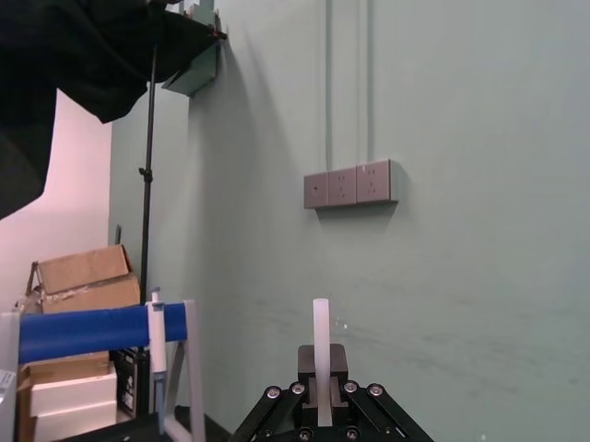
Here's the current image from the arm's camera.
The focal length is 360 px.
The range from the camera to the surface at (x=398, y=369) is 75.6 cm.
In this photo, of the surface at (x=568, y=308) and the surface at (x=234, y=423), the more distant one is the surface at (x=234, y=423).
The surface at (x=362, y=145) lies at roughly 84.9 cm from the camera.
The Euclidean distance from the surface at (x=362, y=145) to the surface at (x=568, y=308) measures 50.8 cm.
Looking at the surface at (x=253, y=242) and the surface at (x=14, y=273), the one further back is the surface at (x=14, y=273).
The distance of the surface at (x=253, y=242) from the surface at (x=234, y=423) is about 61.5 cm.
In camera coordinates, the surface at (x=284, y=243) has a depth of 105.1 cm.
